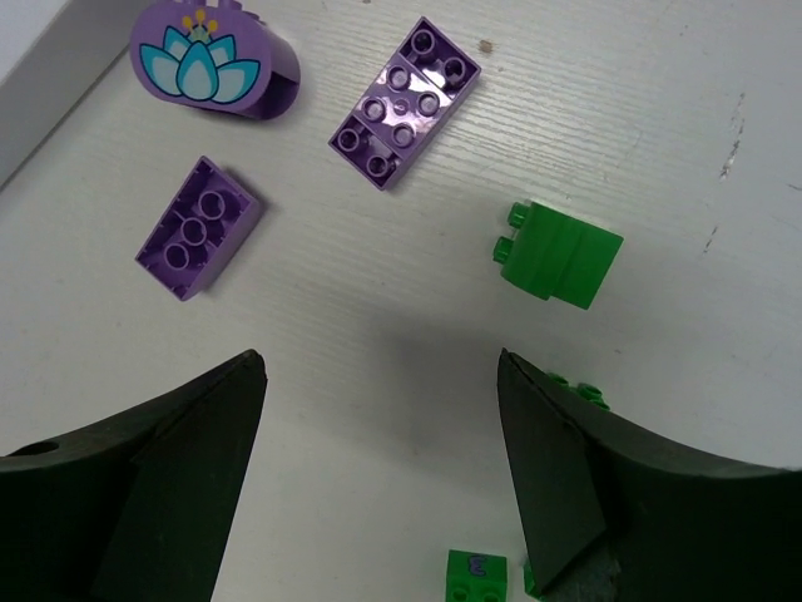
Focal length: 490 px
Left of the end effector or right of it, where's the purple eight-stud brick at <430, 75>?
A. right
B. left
A
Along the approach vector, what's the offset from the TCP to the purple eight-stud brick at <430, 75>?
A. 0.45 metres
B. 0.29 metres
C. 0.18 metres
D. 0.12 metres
D
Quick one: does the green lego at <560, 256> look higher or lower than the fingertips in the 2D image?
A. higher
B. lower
A
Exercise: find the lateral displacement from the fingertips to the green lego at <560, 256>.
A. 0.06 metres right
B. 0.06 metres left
A
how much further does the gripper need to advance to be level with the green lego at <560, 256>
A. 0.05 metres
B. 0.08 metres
A
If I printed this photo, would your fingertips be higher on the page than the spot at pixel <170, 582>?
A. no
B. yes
B
